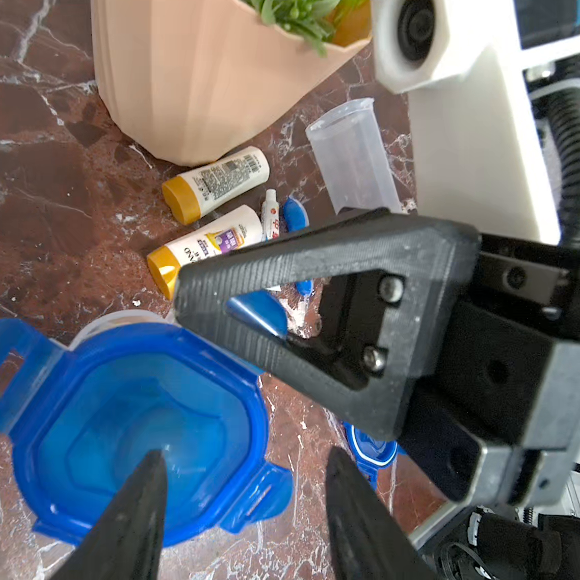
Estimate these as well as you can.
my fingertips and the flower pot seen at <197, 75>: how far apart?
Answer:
0.21 meters
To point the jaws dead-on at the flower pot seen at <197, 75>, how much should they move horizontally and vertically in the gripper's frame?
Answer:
0.03 meters to the left, 0.09 meters up
